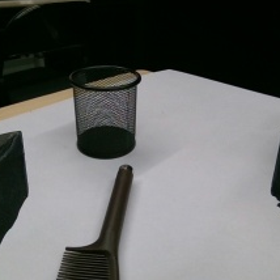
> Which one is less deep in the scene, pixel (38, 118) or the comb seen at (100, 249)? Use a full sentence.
Comparing pixel (38, 118) with the comb seen at (100, 249), the nearer to the camera is the comb seen at (100, 249).
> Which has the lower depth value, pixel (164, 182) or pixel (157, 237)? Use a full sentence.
In the depth comparison of pixel (164, 182) and pixel (157, 237), the closer one is pixel (157, 237).
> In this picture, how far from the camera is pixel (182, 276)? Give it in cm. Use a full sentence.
Judging by eye, pixel (182, 276) is 22.9 cm from the camera.
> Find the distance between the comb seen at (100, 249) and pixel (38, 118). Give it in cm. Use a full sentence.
Between the comb seen at (100, 249) and pixel (38, 118), the distance is 30.2 cm.
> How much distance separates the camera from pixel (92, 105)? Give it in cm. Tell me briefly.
The depth of pixel (92, 105) is 33.7 cm.
